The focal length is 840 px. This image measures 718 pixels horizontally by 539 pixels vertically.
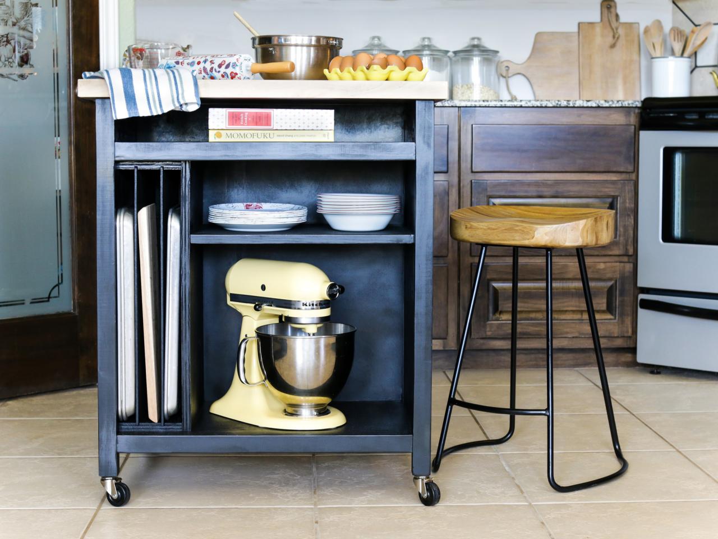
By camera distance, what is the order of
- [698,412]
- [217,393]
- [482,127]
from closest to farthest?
[217,393], [698,412], [482,127]

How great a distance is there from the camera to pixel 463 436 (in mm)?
2357

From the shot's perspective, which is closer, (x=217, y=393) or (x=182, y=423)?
(x=182, y=423)

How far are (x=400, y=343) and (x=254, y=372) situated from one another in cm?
41

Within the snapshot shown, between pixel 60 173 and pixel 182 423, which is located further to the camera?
pixel 60 173

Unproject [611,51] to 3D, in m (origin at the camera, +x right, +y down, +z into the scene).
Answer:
(1.09, -0.94, 3.62)

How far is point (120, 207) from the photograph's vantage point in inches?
72.2

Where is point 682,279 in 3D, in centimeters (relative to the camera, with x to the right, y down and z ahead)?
(119, 4, 306)

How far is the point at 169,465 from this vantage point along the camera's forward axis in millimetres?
2105

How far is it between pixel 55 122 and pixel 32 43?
26cm

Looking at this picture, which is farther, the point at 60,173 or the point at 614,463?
the point at 60,173

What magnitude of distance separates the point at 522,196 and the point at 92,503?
190 cm

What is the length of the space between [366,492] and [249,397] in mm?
355

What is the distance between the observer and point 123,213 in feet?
5.95

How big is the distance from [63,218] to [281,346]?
4.39ft

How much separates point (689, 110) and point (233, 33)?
73.3 inches

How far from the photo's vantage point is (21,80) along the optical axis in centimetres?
276

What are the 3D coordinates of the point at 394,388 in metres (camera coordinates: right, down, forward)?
(0.09, 0.32, 2.21)

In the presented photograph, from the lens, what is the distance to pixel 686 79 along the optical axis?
11.3 feet

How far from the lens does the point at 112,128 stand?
1.76 m

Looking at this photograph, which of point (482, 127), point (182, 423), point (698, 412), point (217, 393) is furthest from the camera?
point (482, 127)

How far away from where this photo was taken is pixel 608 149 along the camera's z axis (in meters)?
3.11

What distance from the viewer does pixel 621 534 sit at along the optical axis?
1.71m
